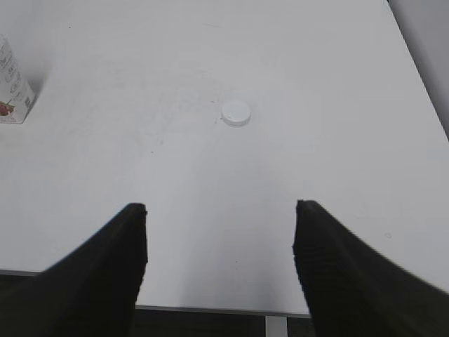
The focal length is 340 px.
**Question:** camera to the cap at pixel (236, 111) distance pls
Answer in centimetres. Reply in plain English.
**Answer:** Seen from the camera, the cap at pixel (236, 111) lies at a depth of 46.8 centimetres.

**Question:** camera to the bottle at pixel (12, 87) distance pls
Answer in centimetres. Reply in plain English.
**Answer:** Seen from the camera, the bottle at pixel (12, 87) lies at a depth of 41.3 centimetres.

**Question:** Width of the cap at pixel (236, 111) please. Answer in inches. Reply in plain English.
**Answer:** A grasp on the cap at pixel (236, 111) requires a jaw opening of about 1.6 inches.

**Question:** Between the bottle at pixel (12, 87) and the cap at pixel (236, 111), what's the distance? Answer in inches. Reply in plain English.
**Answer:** distance from the bottle at pixel (12, 87) to the cap at pixel (236, 111) is roughly 10.8 inches

